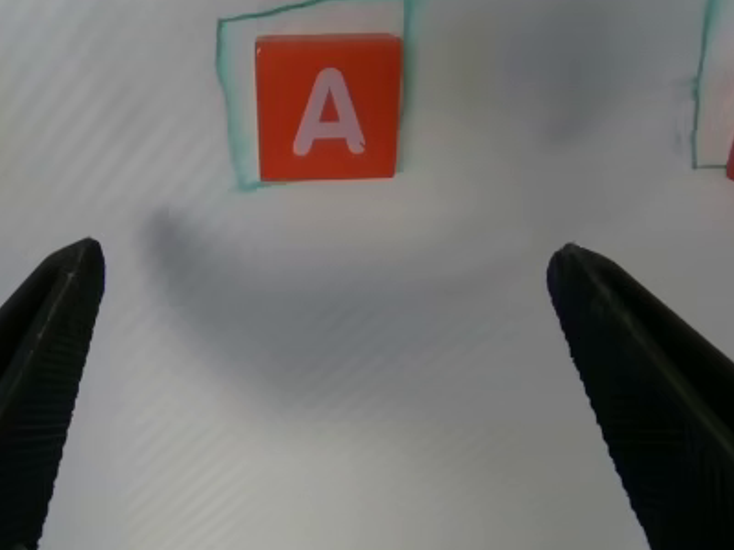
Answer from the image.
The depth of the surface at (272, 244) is 0.150 meters.
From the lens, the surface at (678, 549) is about 0.094 meters away.
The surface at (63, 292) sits 0.100 meters from the camera.
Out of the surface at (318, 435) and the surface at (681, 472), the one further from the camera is the surface at (318, 435).
